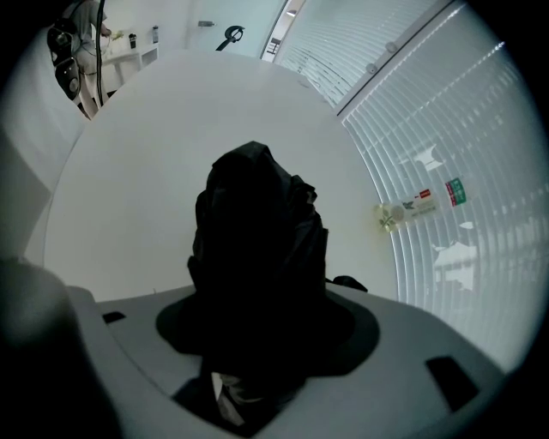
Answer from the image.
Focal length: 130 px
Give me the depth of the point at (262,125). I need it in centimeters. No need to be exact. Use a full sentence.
Looking through the camera, the point at (262,125) is about 19 cm away.
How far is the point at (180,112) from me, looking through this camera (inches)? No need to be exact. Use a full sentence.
The point at (180,112) has a depth from the camera of 6 in.
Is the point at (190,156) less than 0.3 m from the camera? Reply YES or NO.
YES
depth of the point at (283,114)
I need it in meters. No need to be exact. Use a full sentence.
Measured from the camera, the point at (283,114) is 0.23 m away.
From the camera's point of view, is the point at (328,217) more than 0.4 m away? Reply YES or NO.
NO
